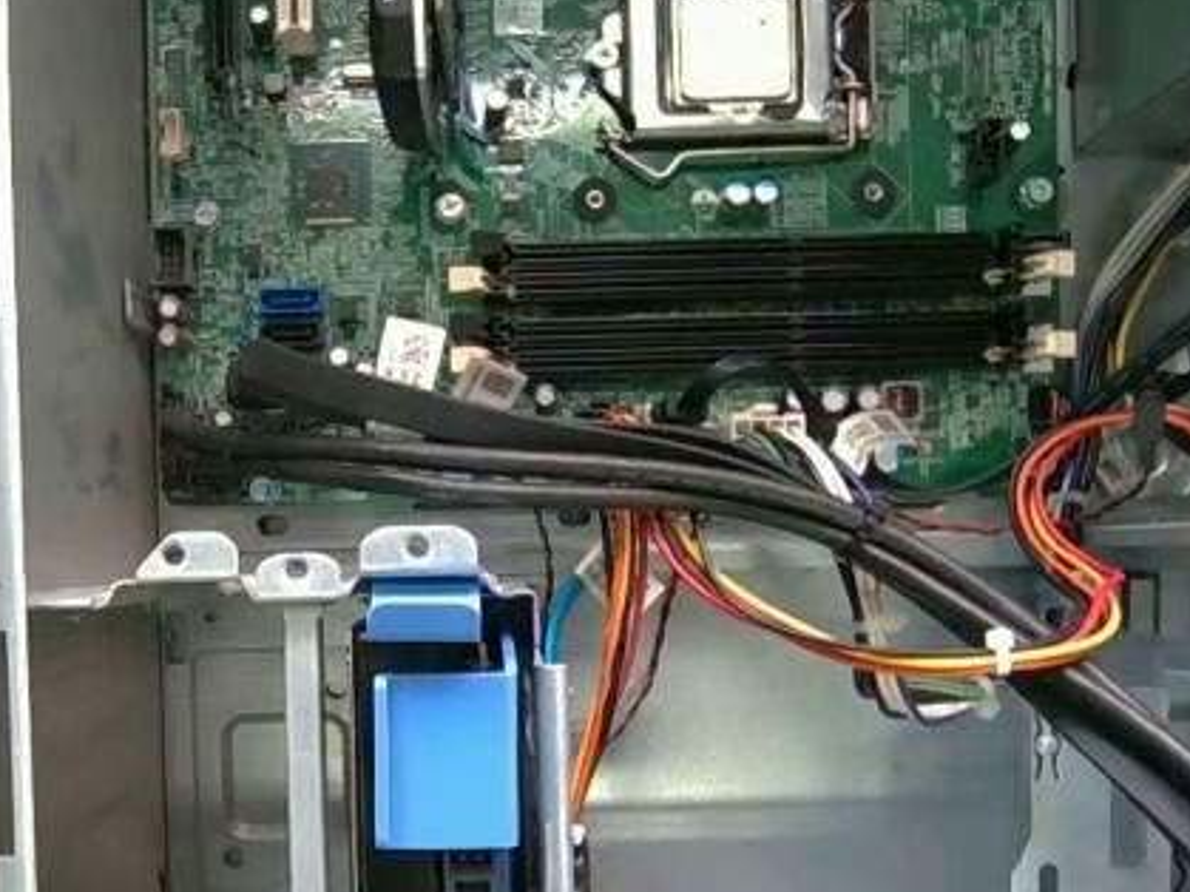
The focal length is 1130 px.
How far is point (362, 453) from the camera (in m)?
0.244
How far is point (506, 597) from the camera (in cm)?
17.3
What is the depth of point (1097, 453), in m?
0.288
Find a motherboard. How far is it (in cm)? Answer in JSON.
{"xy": [572, 154], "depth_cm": 30.4}
